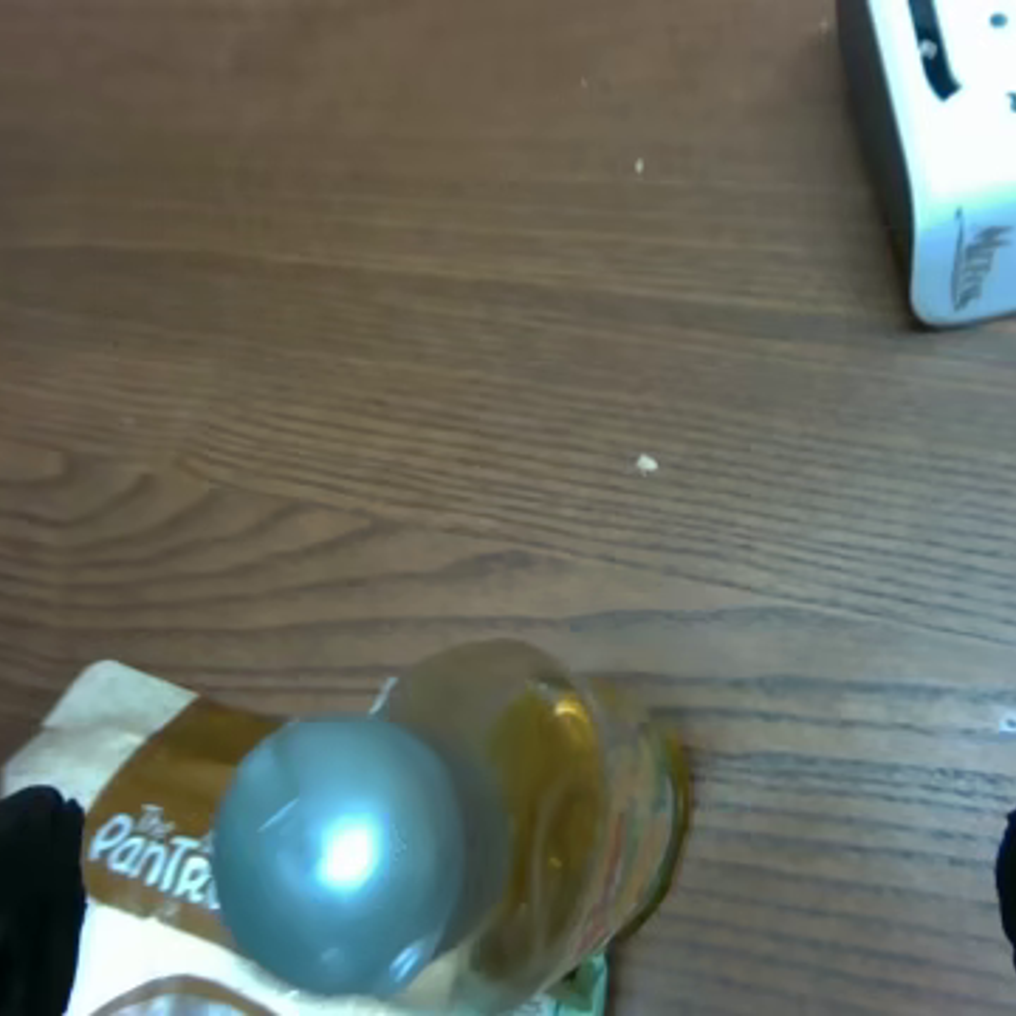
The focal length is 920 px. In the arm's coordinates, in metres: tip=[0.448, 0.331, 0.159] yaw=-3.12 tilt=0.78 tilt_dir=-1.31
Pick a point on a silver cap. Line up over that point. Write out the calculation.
Silver cap: at (345, 845)
Spot straight below the gripper: (686, 822)
Offset right in the image ≈ -0.022 m
Offset up in the image ≈ -0.001 m
Image right, in the arm's axes = (cos(yaw), sin(yaw)) = (cos(-3.12), sin(-3.12)) = (-1.000, -0.022)
Image up, in the arm's axes = (-sin(yaw), cos(yaw)) = (0.022, -1.000)
Move = offset right * image right + offset up * image up = -0.022 * (-1.000, -0.022) + (-0.001) * (0.022, -1.000) = (0.022, 0.001) m
New position = tip + move = (0.448, 0.331) + (0.022, 0.001) = (0.470, 0.332) m
Distance to move = sqrt(0.022^2 + 0.001^2) = 0.022 m
Lined up to begin with (within 0.02 m)? 0.022 >= 0.02, so no
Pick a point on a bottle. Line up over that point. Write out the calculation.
Bottle: at (571, 788)
Spot straight below the gripper: (686, 822)
Offset right in the image ≈ -0.009 m
Offset up in the image ≈ 0.006 m
Image right, in the arm's axes = (cos(yaw), sin(yaw)) = (cos(-3.12), sin(-3.12)) = (-1.000, -0.022)
Image up, in the arm's axes = (-sin(yaw), cos(yaw)) = (0.022, -1.000)
Move = offset right * image right + offset up * image up = -0.009 * (-1.000, -0.022) + 0.006 * (0.022, -1.000) = (0.009, -0.006) m
New position = tip + move = (0.448, 0.331) + (0.009, -0.006) = (0.457, 0.325) m
Distance to move = sqrt(0.009^2 + (-0.006)^2) = 0.011 m
Lined up to begin with (within 0.02 m)? 0.011 < 0.02, so yes
